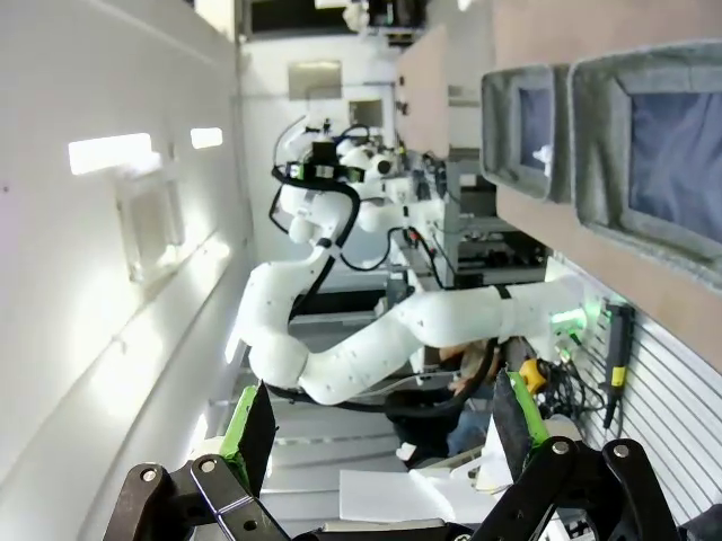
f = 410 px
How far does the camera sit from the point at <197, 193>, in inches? 144.4 in
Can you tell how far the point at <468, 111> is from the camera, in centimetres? 179.6 cm
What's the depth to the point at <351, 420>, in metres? 4.430 m
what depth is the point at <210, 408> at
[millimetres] 3461 mm
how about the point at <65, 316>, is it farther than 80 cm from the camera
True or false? True
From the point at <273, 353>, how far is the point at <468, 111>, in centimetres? 155.5 cm
